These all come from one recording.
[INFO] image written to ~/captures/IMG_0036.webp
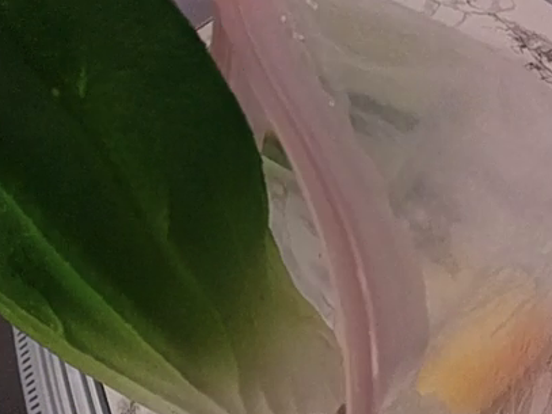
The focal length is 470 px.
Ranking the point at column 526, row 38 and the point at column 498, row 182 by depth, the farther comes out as the point at column 526, row 38.
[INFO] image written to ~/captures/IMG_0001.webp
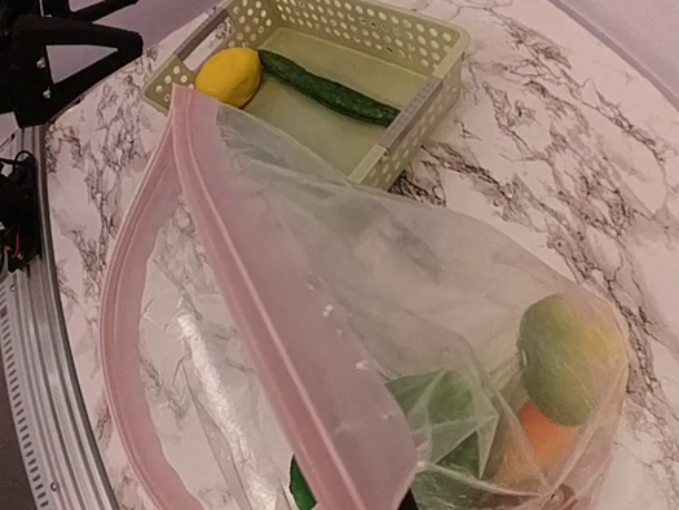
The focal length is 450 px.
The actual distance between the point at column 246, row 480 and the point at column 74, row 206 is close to 413 millimetres.
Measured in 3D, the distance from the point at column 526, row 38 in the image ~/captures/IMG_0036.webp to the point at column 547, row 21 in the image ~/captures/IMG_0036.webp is 45 millimetres.
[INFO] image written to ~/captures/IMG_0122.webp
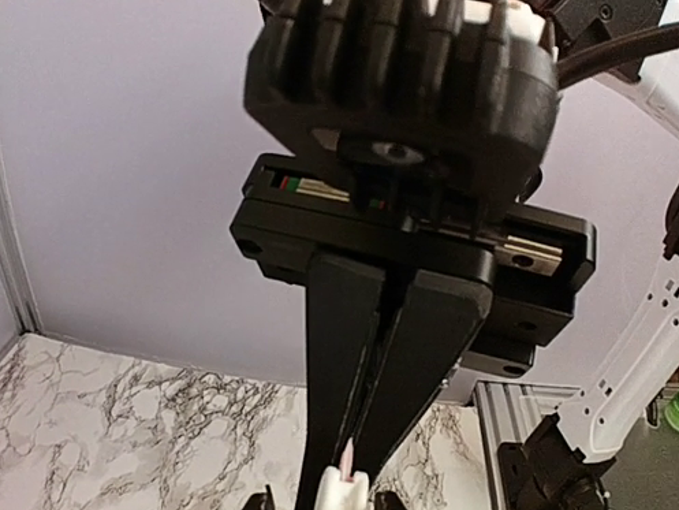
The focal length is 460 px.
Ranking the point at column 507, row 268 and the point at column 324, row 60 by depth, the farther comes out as the point at column 507, row 268.
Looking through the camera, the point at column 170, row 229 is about 551 millimetres away.
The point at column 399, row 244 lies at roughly 114 millimetres from the camera.
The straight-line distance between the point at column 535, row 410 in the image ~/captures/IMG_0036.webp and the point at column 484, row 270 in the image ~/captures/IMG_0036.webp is 123 millimetres.
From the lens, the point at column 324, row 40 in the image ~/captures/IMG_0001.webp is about 499 millimetres away.
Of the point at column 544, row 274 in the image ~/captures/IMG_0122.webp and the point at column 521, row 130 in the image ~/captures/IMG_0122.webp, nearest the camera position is the point at column 521, row 130 in the image ~/captures/IMG_0122.webp.
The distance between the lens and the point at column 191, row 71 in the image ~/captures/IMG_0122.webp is 455 millimetres.
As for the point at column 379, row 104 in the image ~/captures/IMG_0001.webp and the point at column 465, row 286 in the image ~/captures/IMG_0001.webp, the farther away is the point at column 379, row 104 in the image ~/captures/IMG_0001.webp.
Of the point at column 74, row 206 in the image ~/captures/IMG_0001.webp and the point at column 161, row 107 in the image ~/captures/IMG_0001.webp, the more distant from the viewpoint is the point at column 74, row 206 in the image ~/captures/IMG_0001.webp.
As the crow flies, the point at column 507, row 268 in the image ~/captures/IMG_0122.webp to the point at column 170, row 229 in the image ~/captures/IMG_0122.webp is 500 millimetres.
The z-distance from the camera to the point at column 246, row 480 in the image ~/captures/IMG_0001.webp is 362 millimetres.
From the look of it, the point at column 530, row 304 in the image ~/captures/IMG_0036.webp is 335 millimetres from the camera.
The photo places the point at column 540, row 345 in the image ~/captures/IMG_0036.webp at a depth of 321 millimetres.
